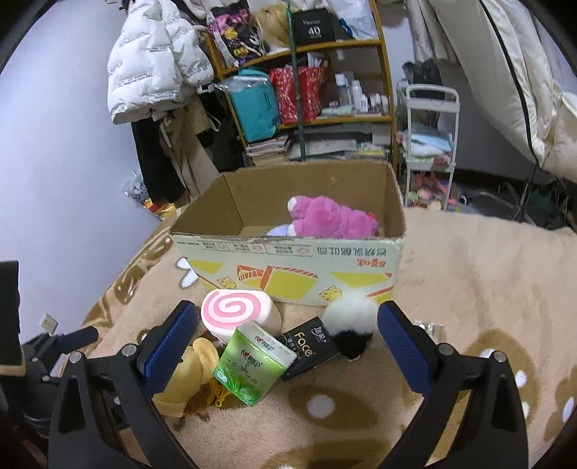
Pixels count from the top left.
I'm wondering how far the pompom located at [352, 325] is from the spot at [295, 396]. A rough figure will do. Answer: 94 mm
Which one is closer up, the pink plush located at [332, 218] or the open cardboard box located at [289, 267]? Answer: The open cardboard box
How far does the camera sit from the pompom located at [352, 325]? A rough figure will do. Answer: 185 mm
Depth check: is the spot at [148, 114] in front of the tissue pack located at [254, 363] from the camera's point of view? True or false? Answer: False
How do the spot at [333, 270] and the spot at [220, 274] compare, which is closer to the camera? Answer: The spot at [333, 270]
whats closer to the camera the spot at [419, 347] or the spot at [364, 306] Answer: The spot at [419, 347]
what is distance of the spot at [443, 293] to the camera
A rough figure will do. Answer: 216 mm
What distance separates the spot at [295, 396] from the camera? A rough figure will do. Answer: 183 mm
